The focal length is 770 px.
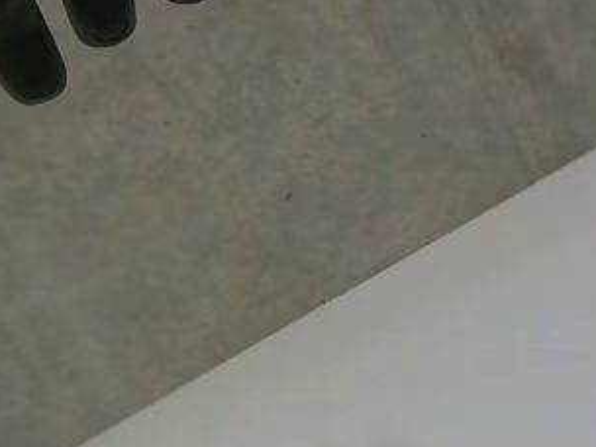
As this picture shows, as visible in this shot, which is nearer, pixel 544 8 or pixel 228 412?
pixel 228 412

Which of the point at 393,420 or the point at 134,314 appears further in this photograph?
the point at 134,314

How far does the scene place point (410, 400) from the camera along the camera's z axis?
0.42 m

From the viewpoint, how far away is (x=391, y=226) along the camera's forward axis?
0.69m

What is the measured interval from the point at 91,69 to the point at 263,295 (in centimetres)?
23.6

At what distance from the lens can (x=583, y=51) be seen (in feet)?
2.26

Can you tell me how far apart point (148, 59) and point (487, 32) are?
0.29 m

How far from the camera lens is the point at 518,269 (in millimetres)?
528

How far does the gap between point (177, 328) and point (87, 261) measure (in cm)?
9.6

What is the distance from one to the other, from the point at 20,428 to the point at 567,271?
0.48 meters

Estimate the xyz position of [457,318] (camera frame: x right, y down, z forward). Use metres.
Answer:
(0.106, 0.064, 0.504)

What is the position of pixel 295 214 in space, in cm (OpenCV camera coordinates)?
(-0.2, -0.7, 67.8)

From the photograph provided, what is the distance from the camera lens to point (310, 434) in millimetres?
452

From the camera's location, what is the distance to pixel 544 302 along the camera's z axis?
0.46 meters

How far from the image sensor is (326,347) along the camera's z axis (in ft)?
1.91

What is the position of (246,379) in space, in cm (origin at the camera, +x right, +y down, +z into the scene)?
(-4.1, 12.5, 60.8)

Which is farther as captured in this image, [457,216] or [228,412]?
[457,216]

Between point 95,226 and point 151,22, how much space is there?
0.17 m

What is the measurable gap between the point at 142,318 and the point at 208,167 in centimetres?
14.4

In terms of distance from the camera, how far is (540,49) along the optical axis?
683 millimetres

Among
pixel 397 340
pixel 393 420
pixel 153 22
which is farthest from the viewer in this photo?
pixel 153 22

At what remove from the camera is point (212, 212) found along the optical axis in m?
0.67

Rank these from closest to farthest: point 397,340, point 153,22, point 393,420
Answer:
point 393,420 → point 397,340 → point 153,22
